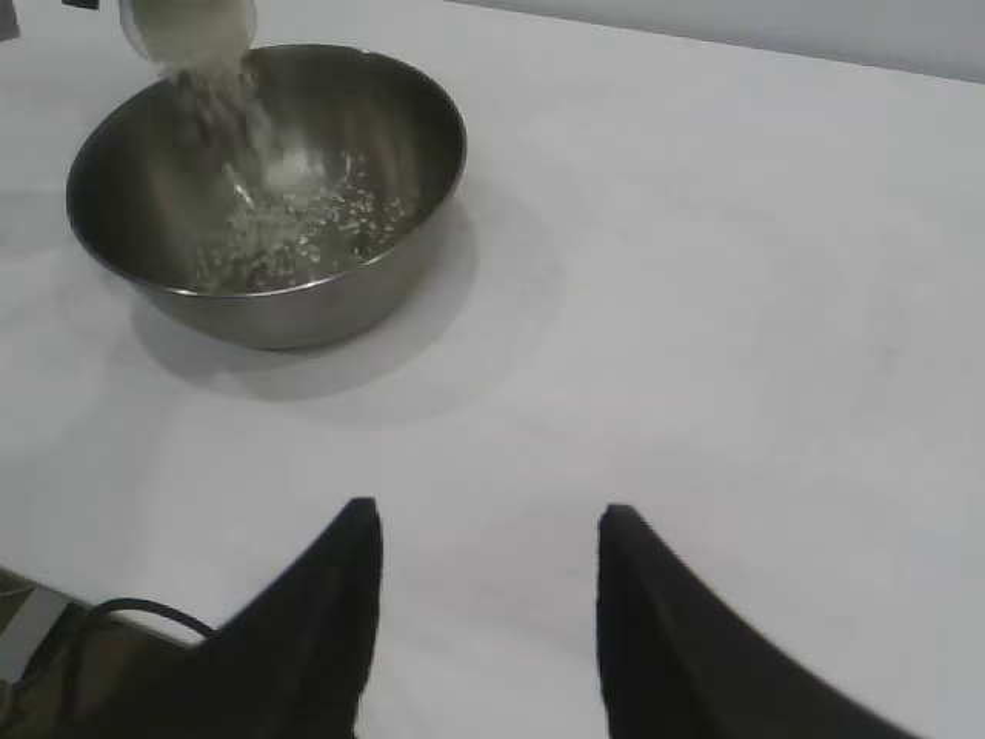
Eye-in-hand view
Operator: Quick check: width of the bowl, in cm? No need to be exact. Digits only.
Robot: 15
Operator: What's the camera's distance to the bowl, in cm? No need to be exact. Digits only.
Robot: 33
